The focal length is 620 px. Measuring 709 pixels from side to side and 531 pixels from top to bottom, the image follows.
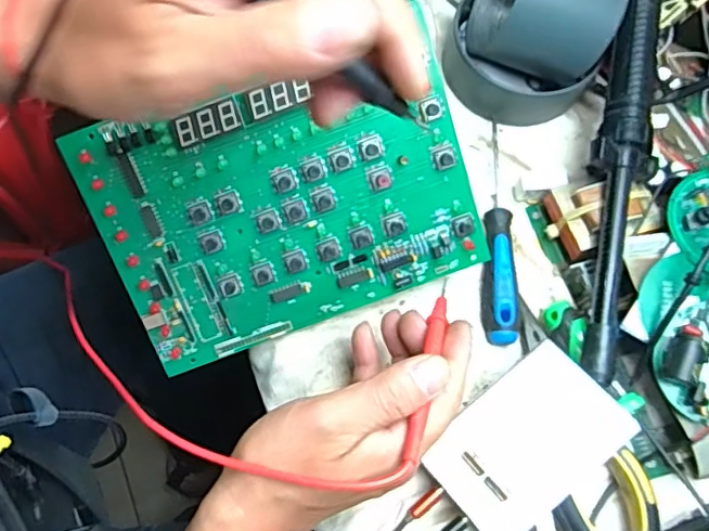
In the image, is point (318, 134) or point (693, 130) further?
point (693, 130)

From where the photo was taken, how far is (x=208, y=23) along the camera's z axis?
185mm

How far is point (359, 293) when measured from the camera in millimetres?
394

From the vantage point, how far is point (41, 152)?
0.71 m

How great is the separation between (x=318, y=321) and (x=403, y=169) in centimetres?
10.8

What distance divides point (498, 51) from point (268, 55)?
288mm

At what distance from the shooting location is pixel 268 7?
18.5cm

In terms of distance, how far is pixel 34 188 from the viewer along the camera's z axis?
0.74m

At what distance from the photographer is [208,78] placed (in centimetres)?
18.7

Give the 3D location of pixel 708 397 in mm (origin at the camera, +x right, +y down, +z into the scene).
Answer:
(198, 75, 371)

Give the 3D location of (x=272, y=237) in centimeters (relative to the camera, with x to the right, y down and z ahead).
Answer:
(-5.1, -1.7, 37.6)

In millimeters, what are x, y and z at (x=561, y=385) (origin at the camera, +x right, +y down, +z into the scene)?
(116, 69, 367)

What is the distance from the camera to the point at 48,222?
30.65 inches

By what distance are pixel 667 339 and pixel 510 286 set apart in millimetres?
92

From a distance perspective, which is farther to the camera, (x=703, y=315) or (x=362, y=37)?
(x=703, y=315)

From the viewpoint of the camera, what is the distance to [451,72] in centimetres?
47.2

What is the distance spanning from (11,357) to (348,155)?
35.4 centimetres

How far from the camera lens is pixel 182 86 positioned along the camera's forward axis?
0.19 metres

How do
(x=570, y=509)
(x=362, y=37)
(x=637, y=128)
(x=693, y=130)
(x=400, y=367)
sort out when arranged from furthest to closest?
(x=693, y=130) > (x=637, y=128) > (x=570, y=509) > (x=400, y=367) > (x=362, y=37)

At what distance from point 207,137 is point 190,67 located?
167mm

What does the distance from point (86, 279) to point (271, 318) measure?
276mm

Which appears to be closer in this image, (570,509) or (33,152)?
(570,509)

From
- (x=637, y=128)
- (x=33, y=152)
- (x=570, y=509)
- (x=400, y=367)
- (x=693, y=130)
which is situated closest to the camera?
(x=400, y=367)
